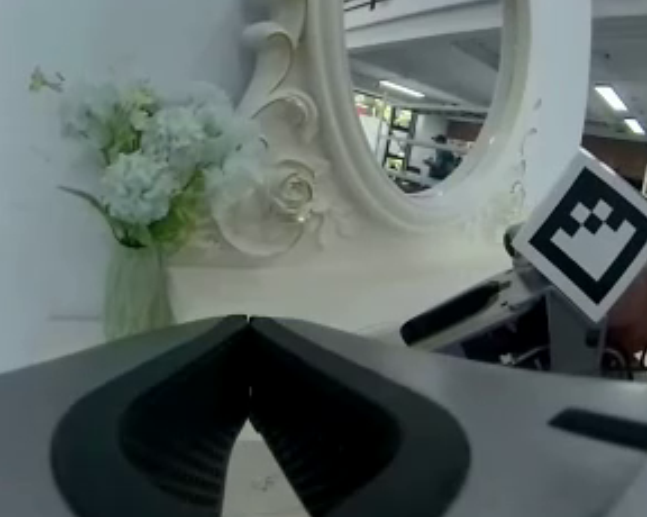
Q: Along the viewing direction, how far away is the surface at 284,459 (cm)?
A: ~10.8 centimetres
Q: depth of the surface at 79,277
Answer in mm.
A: ~326 millimetres
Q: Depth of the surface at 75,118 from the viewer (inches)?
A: ~6.6 inches
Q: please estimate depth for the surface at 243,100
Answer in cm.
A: ~32.3 centimetres
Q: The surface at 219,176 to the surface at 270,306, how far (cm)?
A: ~15.4 centimetres
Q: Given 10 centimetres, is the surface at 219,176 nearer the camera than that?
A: no
